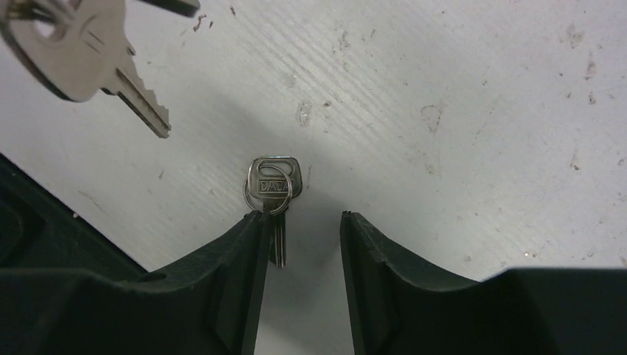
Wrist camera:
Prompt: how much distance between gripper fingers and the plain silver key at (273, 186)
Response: around 2.0 centimeters

